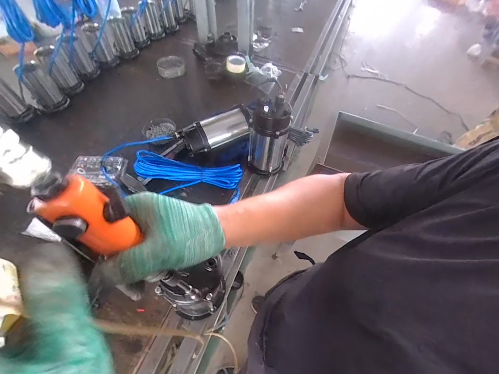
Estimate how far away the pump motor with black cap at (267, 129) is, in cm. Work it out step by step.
Opposite edges: (278, 94), (266, 174)
True span ≈ 27.4 cm
Span in pixels = √((278 - 266)² + (174 - 94)²) = 81 px
Focal length ≈ 220 px
Distance = focal length × true span / span in pixels = 220 × 27.4 / 81 = 74.4 cm
